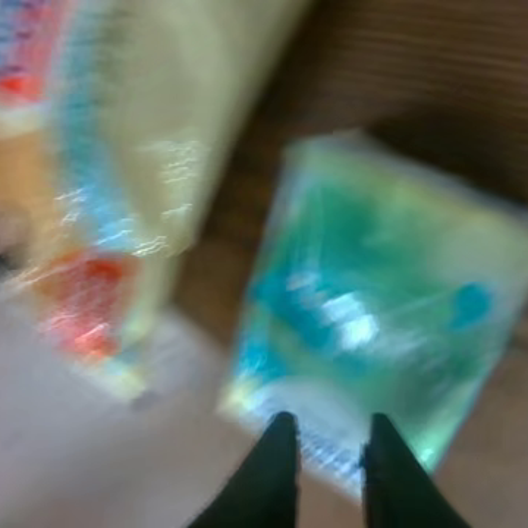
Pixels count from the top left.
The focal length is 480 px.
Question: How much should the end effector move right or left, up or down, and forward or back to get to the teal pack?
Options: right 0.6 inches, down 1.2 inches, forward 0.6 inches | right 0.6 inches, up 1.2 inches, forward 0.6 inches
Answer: right 0.6 inches, up 1.2 inches, forward 0.6 inches

